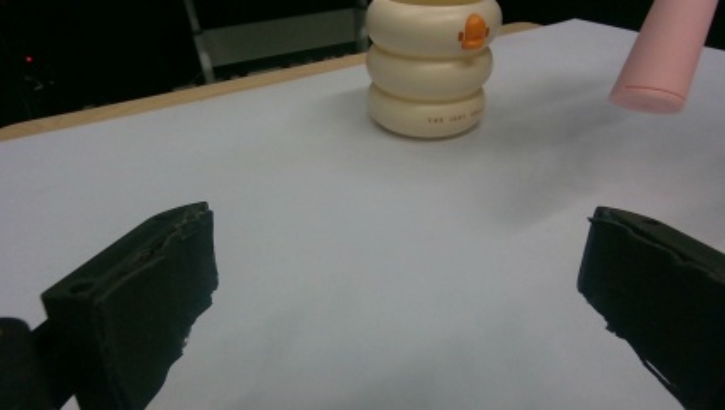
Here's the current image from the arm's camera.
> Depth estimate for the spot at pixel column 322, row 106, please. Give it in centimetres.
36.2 centimetres
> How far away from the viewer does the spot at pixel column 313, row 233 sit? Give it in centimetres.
22.3 centimetres
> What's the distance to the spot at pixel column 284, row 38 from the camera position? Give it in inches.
65.9 inches
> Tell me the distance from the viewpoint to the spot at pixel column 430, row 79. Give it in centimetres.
27.1 centimetres
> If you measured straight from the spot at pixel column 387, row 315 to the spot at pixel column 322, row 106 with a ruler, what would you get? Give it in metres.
0.242 metres
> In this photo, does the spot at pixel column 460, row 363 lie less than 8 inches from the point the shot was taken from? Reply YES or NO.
YES
